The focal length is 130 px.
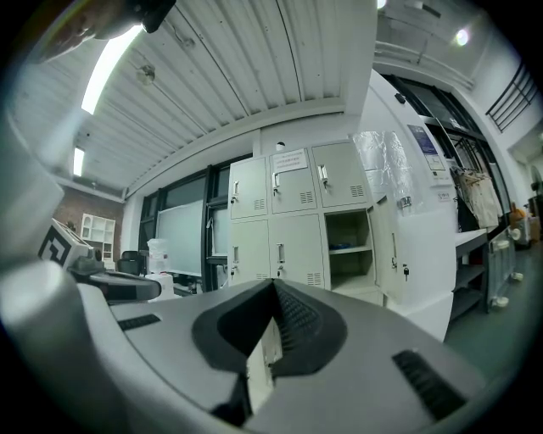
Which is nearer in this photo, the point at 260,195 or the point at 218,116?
the point at 260,195

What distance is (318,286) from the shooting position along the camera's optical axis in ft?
1.996

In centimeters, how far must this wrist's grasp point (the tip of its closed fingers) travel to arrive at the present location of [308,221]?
61.9

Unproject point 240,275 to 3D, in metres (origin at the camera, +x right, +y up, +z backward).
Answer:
(-0.205, -0.360, -0.744)

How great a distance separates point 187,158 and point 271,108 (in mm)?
1580

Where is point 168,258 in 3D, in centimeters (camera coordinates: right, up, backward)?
(-146.7, -57.4, -145.5)

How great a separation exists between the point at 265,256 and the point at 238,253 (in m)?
0.177

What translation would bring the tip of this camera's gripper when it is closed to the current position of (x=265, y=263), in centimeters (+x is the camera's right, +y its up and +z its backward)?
(-3.7, -20.8, -60.8)

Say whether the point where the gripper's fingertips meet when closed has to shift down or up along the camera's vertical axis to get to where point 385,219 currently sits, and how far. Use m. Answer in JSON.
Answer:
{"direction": "up", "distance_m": 0.048}

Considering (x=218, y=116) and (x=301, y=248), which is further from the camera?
(x=218, y=116)

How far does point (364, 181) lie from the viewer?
0.639 meters

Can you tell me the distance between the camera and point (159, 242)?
1.366 meters

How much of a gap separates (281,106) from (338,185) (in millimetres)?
1501

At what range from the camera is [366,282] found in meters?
0.600

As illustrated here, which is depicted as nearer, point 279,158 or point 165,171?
point 279,158

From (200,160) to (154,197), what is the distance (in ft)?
6.572

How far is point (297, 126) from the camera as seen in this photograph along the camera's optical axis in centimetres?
138.8

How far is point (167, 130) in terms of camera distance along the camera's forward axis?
142.2 cm

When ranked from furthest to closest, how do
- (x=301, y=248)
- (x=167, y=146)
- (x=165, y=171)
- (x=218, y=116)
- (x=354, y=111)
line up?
(x=165, y=171), (x=167, y=146), (x=218, y=116), (x=354, y=111), (x=301, y=248)

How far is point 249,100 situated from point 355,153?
149.6cm

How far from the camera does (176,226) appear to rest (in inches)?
82.56

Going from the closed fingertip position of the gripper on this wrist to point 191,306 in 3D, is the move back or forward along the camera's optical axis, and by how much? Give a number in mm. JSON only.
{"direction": "back", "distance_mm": 57}

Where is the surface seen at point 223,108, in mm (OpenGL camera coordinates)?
(-670, 1462, -1352)

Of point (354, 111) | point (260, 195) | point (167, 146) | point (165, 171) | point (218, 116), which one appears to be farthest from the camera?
point (165, 171)

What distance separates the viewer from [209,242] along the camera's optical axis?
174.9 cm

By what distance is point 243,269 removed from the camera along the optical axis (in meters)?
0.747

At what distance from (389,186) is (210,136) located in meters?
2.278
